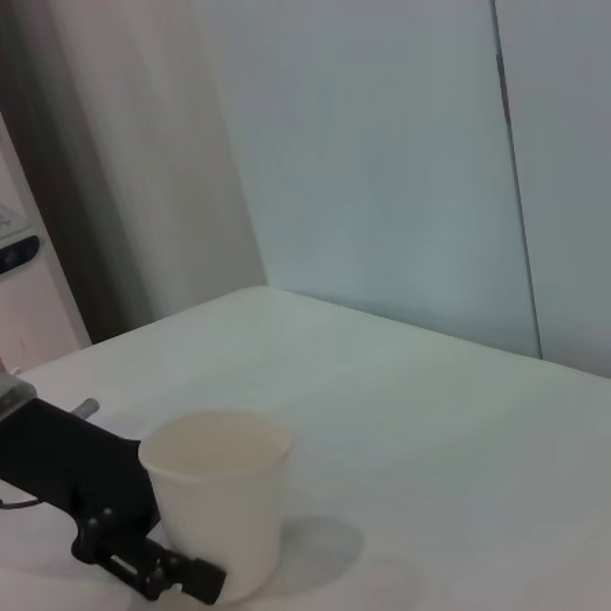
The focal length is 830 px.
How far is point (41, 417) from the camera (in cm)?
44.9
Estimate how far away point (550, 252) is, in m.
0.599
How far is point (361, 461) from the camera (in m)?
0.553
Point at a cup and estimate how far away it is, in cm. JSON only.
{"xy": [231, 491], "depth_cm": 40.3}
